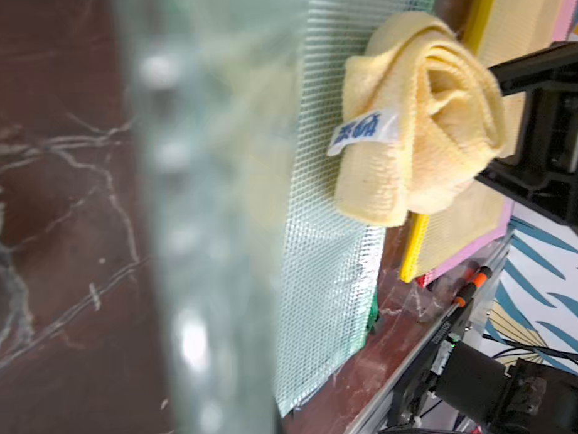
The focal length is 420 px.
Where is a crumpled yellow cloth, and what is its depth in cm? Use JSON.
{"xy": [417, 125], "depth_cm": 15.4}
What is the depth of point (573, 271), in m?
0.64
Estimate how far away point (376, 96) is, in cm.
15.5
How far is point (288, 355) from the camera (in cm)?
21.1
